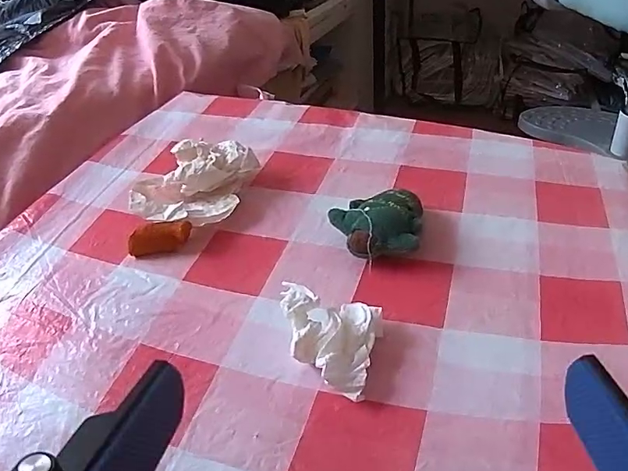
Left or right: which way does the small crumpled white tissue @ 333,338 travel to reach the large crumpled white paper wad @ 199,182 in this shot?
Left.
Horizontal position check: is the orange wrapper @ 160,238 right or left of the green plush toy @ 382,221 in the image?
Left.
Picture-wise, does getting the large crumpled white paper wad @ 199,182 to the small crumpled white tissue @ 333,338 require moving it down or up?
Down.
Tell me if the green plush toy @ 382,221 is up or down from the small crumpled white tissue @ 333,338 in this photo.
Up.
